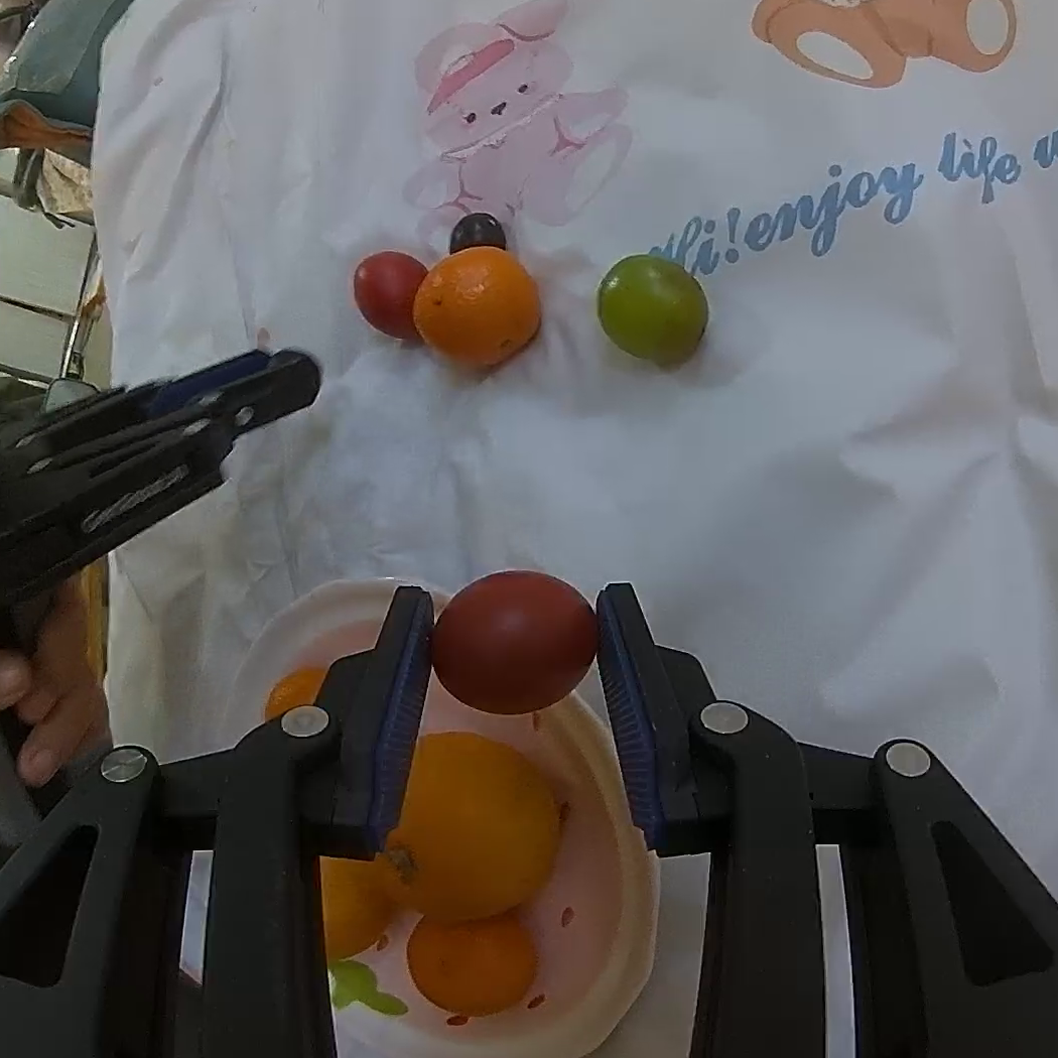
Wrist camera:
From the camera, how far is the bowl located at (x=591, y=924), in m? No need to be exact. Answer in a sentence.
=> The bowl located at (x=591, y=924) appears at a camera distance of 0.15 m.
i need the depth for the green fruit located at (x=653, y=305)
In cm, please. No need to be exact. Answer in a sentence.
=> The camera is separated from the green fruit located at (x=653, y=305) by 17 cm.
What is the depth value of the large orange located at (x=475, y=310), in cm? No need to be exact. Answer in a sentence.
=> The range from the camera to the large orange located at (x=475, y=310) is 20 cm.
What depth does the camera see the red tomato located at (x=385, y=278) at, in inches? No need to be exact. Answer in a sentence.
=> The red tomato located at (x=385, y=278) appears at a camera distance of 9 in.
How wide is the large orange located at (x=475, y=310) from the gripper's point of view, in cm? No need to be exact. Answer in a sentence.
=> The width across the large orange located at (x=475, y=310) works out to 4 cm.
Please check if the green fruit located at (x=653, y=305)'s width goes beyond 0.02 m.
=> Yes
